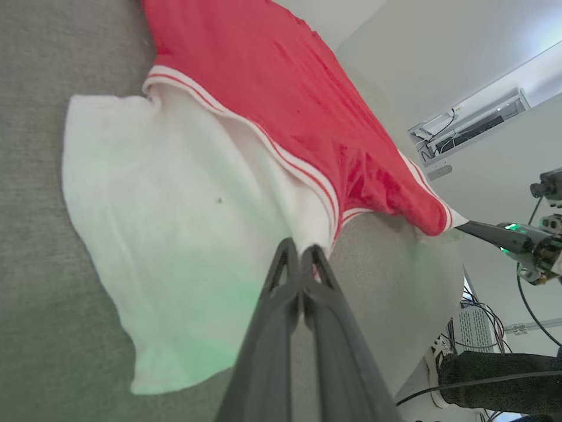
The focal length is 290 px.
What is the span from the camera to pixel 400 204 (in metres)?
0.31

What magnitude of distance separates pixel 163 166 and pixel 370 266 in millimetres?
203

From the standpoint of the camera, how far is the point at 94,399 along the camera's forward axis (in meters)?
0.12

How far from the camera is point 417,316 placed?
0.32 metres

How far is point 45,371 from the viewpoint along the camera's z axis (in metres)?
0.11

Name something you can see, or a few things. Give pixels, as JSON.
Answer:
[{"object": "garment", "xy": [278, 88]}]

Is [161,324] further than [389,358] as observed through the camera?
No

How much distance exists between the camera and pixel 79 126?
0.14 metres

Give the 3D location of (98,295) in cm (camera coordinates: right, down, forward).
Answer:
(-7.9, 3.7, 12.9)

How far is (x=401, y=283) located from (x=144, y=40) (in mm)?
312

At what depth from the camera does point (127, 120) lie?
0.15 metres

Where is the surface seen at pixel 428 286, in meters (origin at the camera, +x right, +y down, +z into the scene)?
(0.188, 0.096, 0.357)

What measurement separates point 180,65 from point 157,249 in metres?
0.11

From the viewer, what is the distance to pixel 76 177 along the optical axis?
5.27 inches

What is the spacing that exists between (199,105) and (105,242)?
0.272 ft

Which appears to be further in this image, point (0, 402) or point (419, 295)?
point (419, 295)

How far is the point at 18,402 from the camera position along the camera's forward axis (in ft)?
0.35

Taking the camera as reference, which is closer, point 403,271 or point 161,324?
point 161,324
